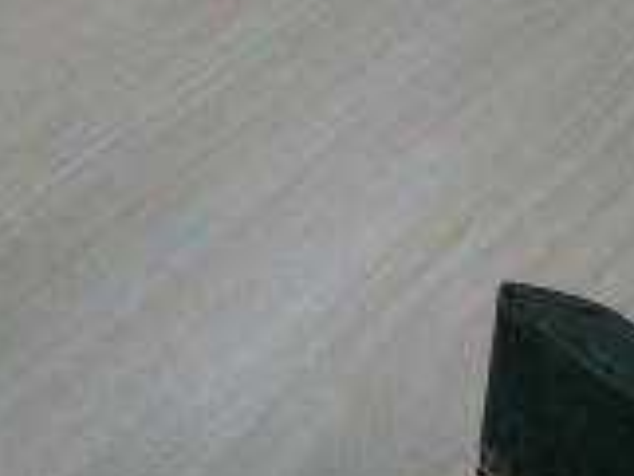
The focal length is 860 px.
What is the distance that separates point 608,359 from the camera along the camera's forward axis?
0.274 ft

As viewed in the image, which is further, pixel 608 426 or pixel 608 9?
pixel 608 9

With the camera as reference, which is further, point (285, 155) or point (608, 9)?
point (608, 9)

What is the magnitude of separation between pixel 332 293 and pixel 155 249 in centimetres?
3.1

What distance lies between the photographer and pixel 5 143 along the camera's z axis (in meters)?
0.157

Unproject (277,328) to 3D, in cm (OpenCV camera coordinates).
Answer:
(-0.7, 1.5, 14.2)

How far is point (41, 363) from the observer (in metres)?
0.133

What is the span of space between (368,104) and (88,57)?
5.7 cm

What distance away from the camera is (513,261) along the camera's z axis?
0.155 m

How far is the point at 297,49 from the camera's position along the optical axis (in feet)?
0.586

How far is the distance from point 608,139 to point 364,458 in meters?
0.081

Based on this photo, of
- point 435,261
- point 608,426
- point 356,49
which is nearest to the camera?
point 608,426

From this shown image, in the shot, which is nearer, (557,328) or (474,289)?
(557,328)

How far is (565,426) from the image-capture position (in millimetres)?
87

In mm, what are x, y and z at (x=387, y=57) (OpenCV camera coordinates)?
(13, -36, 179)

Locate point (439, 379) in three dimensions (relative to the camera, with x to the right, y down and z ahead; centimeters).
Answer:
(1.9, 2.3, 14.0)

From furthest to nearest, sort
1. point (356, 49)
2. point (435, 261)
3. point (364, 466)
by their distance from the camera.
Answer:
1. point (356, 49)
2. point (435, 261)
3. point (364, 466)

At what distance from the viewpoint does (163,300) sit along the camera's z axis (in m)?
0.142

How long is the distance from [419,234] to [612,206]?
0.035 m

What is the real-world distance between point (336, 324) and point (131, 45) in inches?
2.95

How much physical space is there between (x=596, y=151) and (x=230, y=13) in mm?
77

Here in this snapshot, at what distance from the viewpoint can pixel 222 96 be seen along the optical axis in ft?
0.556

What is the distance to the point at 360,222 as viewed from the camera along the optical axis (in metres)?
0.156
